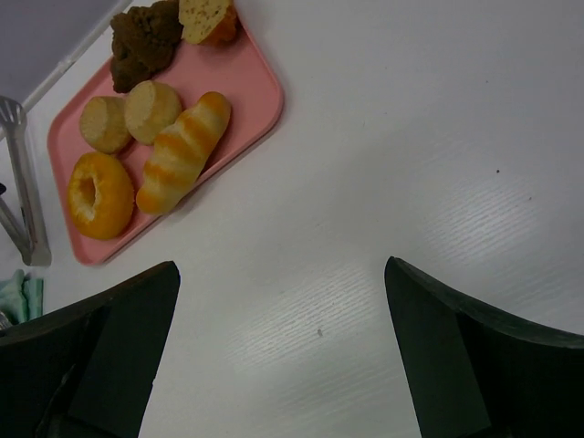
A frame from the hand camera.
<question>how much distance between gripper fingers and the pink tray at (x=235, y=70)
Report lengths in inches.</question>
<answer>I'd put it at 10.7 inches.</answer>
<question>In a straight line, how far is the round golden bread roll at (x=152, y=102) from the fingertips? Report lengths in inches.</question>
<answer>10.7 inches in a straight line.</answer>
